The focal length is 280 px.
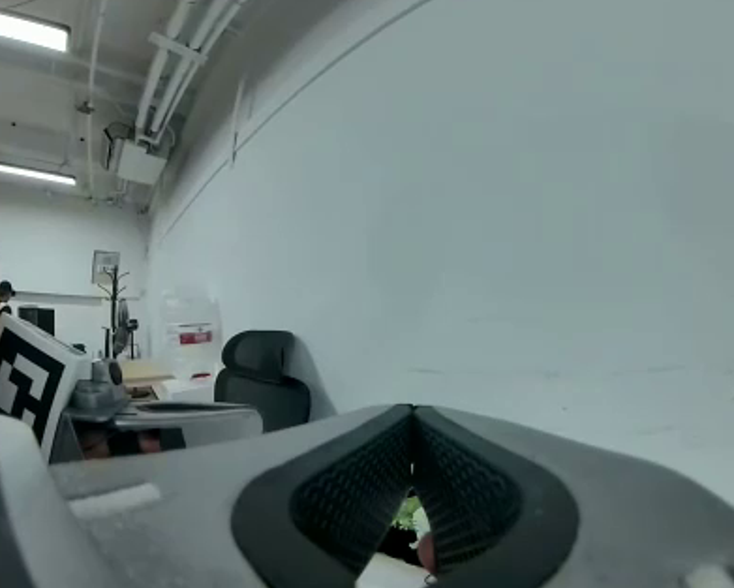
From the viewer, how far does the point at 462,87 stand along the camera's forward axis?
0.55 metres

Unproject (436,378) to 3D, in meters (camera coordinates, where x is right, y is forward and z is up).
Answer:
(0.147, 0.597, -0.187)

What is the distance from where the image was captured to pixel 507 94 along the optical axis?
1.569 feet

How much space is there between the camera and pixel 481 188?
1.737 feet

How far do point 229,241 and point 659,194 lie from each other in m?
1.66

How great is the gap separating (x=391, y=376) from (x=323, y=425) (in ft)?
2.02

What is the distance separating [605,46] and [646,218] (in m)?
0.38

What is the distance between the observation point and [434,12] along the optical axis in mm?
607

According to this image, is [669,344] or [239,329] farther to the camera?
[239,329]

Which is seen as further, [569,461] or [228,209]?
[228,209]

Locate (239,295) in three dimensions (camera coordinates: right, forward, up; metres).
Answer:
(-0.604, 1.323, -0.014)

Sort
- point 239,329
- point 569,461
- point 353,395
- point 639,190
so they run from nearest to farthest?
point 569,461, point 639,190, point 353,395, point 239,329

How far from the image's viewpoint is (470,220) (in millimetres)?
547

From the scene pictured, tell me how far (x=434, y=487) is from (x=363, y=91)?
1.01 meters

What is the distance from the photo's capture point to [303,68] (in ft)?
3.56

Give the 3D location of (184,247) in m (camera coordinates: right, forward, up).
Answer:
(-1.509, 2.181, 0.358)

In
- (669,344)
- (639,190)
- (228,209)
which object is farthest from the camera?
(228,209)

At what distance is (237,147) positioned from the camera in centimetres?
150.2

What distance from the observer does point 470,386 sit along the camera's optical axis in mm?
542

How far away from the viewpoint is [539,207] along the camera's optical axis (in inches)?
17.59

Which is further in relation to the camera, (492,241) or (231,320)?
(231,320)

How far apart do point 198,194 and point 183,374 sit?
1359mm

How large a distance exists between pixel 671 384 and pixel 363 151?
2.956 ft
